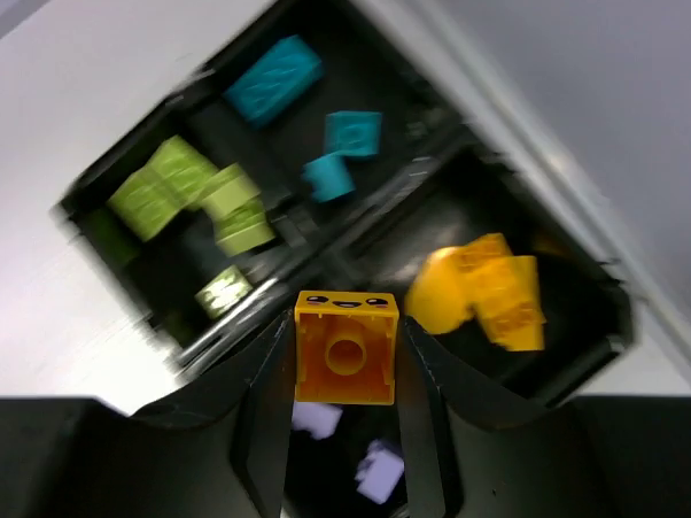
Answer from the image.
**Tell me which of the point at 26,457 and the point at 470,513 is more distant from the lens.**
The point at 470,513

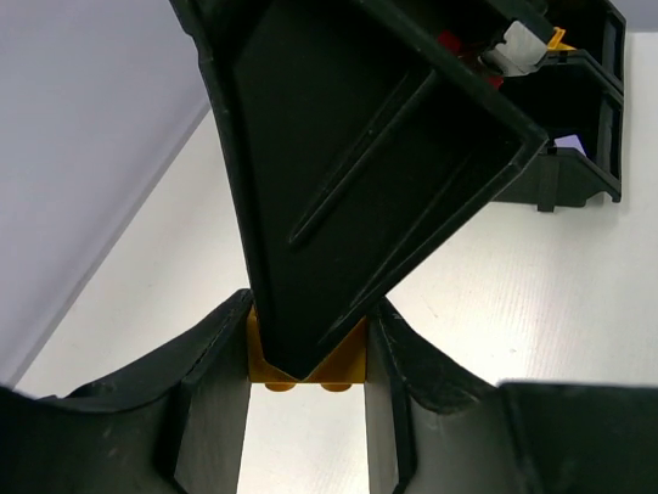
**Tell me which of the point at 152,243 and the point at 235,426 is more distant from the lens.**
The point at 152,243

